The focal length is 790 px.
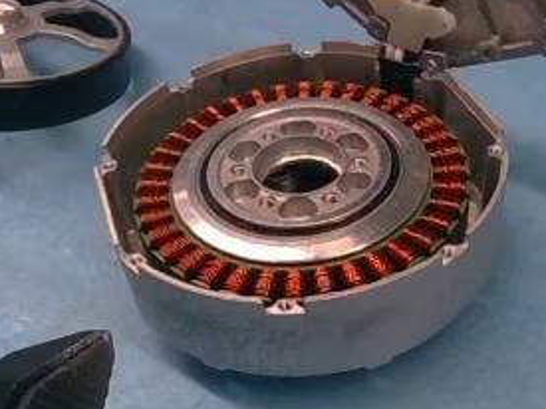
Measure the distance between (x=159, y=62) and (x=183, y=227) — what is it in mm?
124

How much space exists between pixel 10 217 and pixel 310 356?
116 millimetres

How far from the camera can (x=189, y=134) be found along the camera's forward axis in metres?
0.221

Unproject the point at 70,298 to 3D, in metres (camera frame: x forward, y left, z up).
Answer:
(0.214, 0.055, -0.026)

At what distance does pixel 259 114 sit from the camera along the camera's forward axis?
0.218 metres

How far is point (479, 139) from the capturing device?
7.94 inches

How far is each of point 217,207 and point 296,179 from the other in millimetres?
24

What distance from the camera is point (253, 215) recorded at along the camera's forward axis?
188 millimetres

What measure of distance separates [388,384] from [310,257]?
0.035 meters

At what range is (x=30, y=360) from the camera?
87 millimetres

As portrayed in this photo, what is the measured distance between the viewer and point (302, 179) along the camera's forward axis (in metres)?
0.206

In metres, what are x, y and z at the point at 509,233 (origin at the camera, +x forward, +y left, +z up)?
(0.215, -0.065, -0.008)

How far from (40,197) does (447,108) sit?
12.7 centimetres

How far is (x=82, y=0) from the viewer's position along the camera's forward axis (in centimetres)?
29.9

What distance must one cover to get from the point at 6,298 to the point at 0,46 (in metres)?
0.091

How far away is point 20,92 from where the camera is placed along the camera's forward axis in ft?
0.797

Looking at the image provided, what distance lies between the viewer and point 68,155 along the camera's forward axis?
0.262 m

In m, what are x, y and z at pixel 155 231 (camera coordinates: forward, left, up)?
(0.189, 0.028, -0.007)
